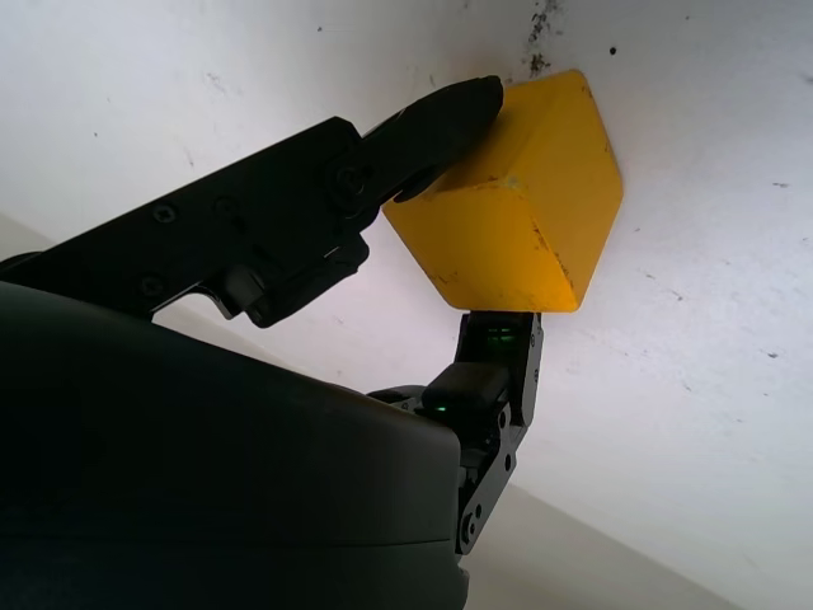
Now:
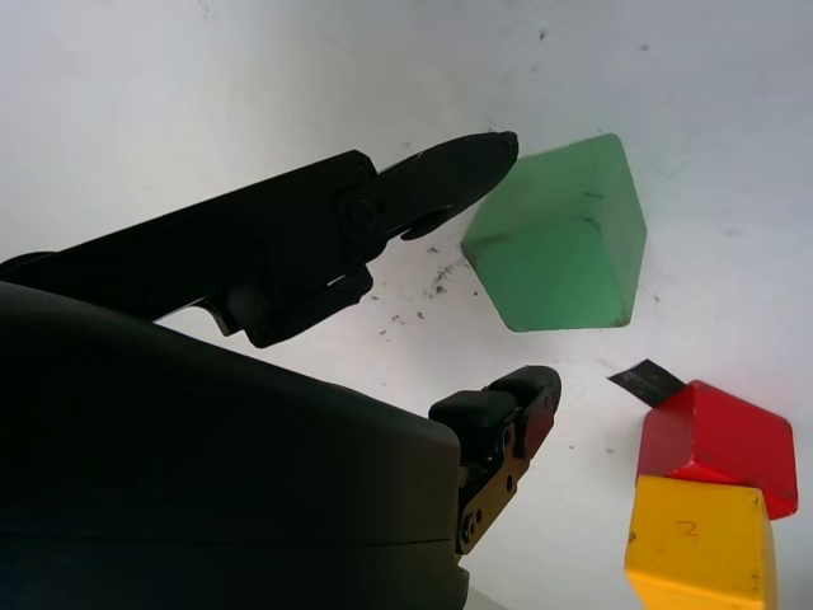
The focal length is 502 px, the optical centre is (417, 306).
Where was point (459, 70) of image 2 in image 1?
out of view
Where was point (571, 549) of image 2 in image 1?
[740, 498]
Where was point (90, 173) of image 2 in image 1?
[11, 5]
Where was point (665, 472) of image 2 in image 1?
out of view
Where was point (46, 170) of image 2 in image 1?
out of view
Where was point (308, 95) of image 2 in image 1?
out of view
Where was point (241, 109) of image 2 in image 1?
out of view
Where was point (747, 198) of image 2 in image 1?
out of view
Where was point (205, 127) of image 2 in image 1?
out of view
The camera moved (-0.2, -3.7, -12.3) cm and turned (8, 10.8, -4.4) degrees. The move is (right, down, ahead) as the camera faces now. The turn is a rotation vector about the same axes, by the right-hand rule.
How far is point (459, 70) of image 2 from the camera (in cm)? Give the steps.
In image 1: out of view, so can't triangulate
Depth ≈ 18.5 cm
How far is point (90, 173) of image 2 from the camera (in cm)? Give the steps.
In image 1: (11, 5)
Lens distortion: small
Without the rotation = (11, 5) rotated by (-8, -10.8, 4.4) degrees = (-103, 13)
Shift in x = -103 − 90 = -193 px
Pixels from centre = -103 − 417 = -520 px
Depth = (focal length × move right − pixels from centre × move ahead) / shift = (502 × (-0.2) − (-520) × (-12.3)) / (-193) = (-100.4 − 6396) / (-193) = -6496.4 / (-193) = 33.7 cm
